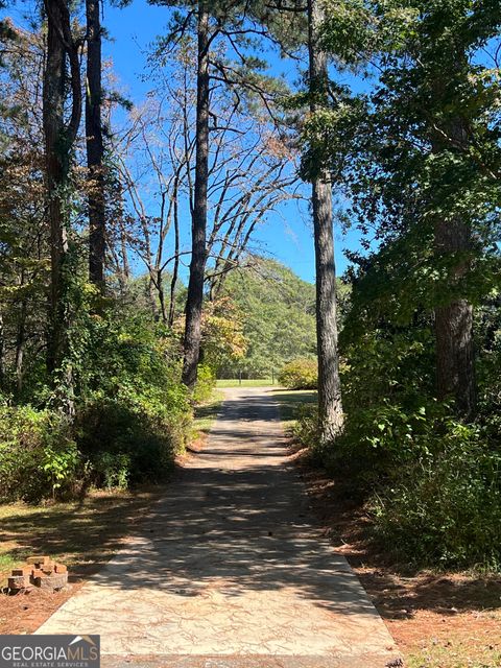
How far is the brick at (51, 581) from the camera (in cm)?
487.5
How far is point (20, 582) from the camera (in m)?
4.832
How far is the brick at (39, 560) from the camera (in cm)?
518.8
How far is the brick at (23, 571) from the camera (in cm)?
492.6
